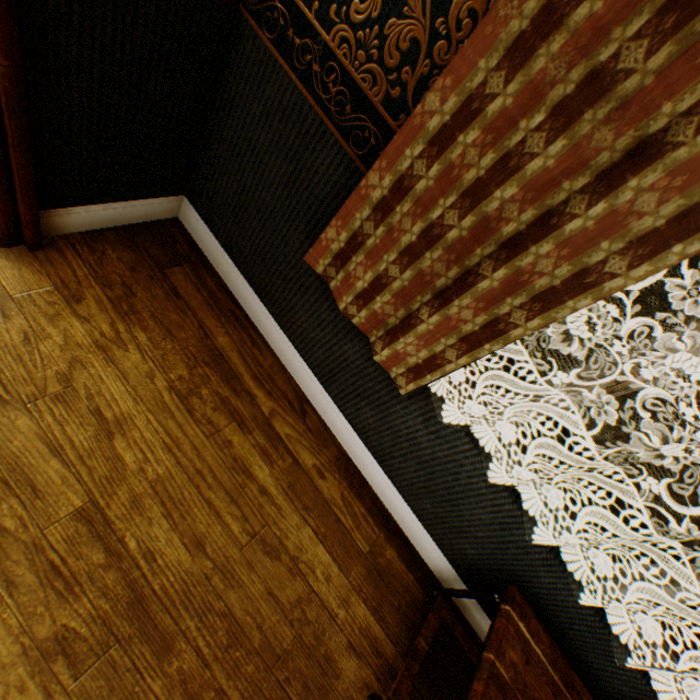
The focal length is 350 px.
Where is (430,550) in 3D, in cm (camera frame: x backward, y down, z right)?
(-195, 112, 45)

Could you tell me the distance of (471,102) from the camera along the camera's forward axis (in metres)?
0.91

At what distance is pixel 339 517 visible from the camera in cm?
184

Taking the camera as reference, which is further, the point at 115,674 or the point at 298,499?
the point at 298,499

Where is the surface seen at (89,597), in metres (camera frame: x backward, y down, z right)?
(-1.21, 0.85, -0.90)

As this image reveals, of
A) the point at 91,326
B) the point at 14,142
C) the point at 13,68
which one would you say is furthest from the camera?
the point at 91,326

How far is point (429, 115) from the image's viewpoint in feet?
3.20

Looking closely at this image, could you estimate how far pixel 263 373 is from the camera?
6.41 feet

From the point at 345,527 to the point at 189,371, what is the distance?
3.71ft

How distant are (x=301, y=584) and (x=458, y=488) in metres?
0.85

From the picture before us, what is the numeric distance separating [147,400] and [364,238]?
1189mm

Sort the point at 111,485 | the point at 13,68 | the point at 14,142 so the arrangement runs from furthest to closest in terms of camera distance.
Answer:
the point at 111,485 → the point at 14,142 → the point at 13,68

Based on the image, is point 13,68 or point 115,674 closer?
point 13,68

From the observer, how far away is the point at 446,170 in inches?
40.1

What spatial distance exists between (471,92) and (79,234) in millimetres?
1836

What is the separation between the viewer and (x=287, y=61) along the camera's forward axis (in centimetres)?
128

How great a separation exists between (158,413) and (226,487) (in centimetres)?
45

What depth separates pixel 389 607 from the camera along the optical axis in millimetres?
1785

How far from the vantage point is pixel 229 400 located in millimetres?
1779

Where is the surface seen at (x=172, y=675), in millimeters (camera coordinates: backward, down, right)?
(-1239, 1152, -629)

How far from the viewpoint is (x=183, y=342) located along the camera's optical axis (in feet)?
5.82

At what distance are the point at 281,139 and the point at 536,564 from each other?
6.96 ft

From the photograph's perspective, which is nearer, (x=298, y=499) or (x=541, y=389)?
(x=541, y=389)
